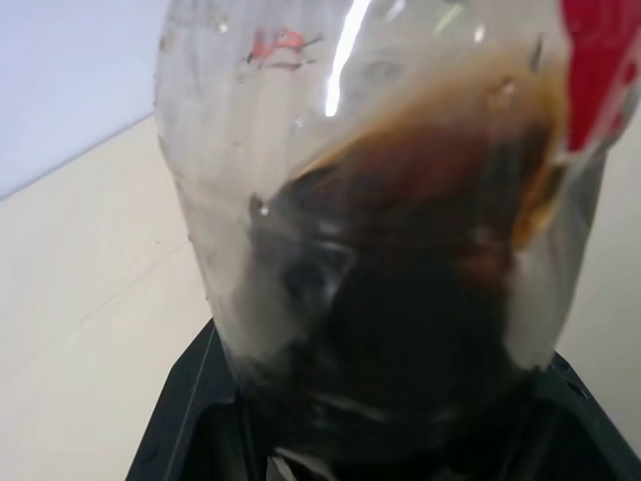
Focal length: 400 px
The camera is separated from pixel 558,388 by 0.071 m.
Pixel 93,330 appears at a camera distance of 0.209 m.
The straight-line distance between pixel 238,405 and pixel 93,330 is 0.180 m.
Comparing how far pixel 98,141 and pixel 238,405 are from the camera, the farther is pixel 98,141.
